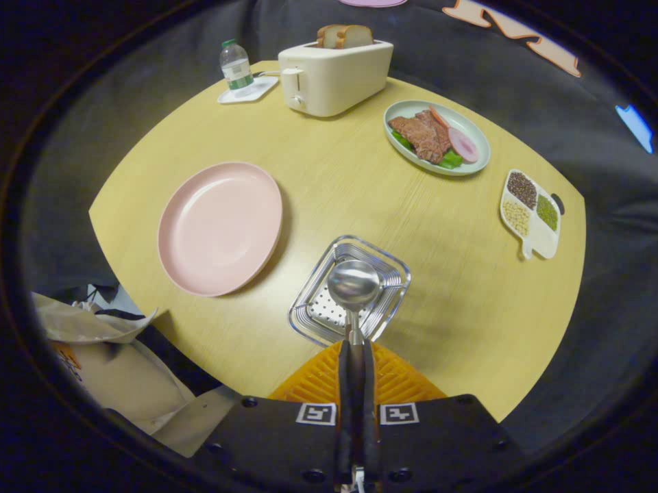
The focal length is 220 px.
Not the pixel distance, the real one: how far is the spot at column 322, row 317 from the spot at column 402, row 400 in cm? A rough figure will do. 20 cm
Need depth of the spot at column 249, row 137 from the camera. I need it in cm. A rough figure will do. 36 cm
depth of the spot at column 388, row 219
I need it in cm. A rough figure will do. 30 cm
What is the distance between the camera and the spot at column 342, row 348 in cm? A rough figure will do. 12 cm
